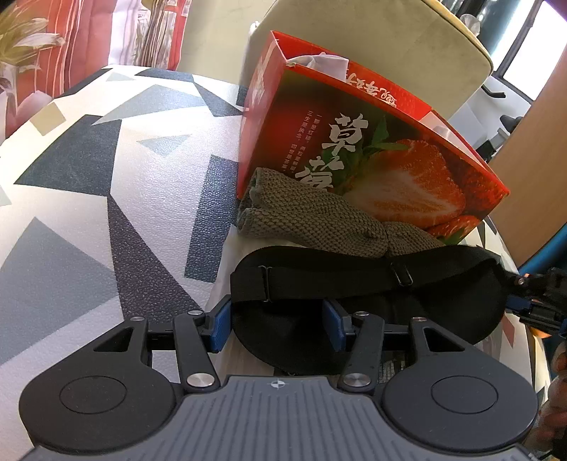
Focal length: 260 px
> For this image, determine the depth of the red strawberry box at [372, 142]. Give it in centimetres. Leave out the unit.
18.9
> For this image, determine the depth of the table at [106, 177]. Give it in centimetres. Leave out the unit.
19.5
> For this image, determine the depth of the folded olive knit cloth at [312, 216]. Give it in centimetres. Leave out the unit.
20.5
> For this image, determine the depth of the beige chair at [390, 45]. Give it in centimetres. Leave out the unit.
32.5
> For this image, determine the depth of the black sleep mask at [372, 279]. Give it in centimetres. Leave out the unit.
18.4
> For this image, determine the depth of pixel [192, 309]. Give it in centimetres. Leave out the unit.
15.9
